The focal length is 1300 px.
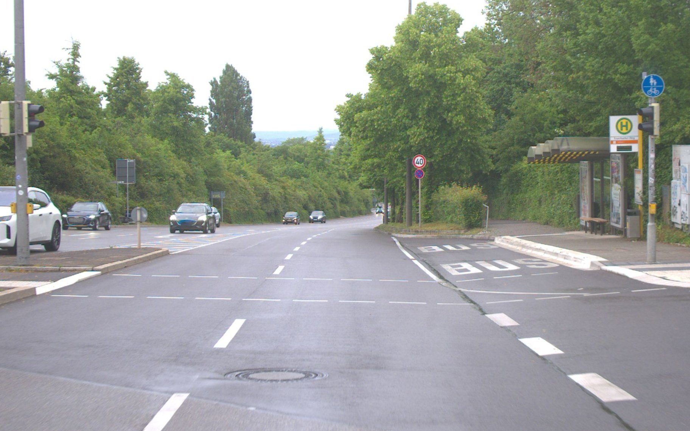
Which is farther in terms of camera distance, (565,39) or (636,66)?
(565,39)

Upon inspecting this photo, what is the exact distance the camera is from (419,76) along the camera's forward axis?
190ft

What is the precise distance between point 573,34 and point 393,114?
832 inches

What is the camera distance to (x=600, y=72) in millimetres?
34673

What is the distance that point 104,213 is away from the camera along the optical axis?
65.5 metres

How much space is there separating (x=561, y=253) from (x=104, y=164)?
175 ft

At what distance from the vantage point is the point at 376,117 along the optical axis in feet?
189

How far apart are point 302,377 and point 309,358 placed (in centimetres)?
127

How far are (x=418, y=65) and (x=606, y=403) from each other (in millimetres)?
48647

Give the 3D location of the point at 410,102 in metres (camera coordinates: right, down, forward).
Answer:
(2.94, -5.06, 58.46)

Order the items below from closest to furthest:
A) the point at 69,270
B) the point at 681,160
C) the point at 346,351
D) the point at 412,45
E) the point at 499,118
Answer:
the point at 346,351 < the point at 69,270 < the point at 681,160 < the point at 499,118 < the point at 412,45

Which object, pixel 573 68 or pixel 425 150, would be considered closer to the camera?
pixel 573 68

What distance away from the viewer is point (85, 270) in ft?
78.5

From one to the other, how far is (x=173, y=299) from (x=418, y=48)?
4159 centimetres

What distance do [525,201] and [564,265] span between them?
32.4 meters

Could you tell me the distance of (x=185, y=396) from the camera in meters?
9.77

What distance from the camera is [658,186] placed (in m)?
33.3

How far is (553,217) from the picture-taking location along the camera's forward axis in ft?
156

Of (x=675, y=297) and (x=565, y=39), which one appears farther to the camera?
(x=565, y=39)

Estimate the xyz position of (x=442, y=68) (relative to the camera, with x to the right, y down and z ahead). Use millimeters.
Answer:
(4302, -6426, 57072)

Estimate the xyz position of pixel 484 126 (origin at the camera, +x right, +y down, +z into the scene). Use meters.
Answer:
(6.11, -3.87, 56.77)

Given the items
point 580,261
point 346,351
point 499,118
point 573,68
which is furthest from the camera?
point 499,118

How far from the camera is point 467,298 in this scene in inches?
784
